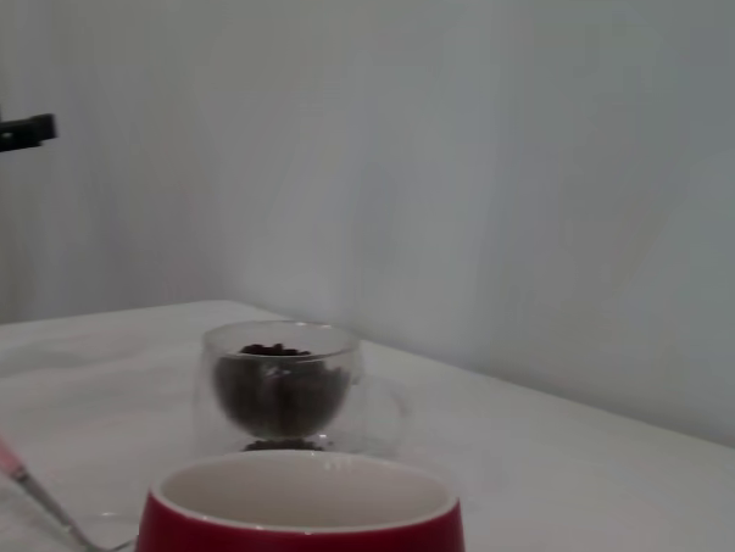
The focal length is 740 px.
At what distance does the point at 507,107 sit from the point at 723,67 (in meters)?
0.159

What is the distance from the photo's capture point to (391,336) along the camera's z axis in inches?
27.96

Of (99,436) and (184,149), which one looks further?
(184,149)

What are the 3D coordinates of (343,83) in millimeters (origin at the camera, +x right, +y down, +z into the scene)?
(-23, -180, 693)

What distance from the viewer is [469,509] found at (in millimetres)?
399

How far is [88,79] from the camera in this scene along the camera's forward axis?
3.305 feet

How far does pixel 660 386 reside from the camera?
1.759 ft

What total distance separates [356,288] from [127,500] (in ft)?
1.208

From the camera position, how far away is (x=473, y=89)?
1.960ft

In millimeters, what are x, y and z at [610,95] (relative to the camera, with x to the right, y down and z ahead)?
(171, -127, 523)

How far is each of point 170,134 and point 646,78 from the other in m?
0.582

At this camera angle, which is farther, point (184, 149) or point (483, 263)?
point (184, 149)

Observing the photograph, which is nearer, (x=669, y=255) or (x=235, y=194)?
(x=669, y=255)

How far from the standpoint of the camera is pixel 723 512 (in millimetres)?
408

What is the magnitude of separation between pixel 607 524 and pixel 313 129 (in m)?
0.475

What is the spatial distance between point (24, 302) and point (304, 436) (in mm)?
1039

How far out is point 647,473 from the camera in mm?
453

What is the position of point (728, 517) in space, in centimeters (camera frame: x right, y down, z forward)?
(19.7, 13.2, 40.3)

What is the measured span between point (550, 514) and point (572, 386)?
0.664 ft

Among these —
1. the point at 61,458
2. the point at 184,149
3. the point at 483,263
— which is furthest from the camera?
the point at 184,149

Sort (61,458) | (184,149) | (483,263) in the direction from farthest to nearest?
(184,149) > (483,263) > (61,458)

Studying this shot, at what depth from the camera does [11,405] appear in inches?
21.20

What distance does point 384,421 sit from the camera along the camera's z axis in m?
0.521
